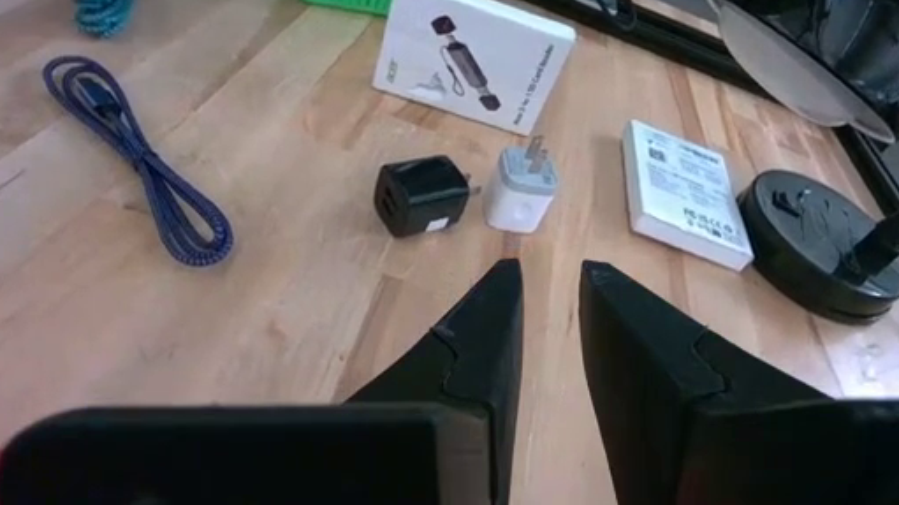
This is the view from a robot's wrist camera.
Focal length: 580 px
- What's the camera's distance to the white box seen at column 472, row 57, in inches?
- 14.8 in
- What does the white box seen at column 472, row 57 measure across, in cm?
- 11.5 cm
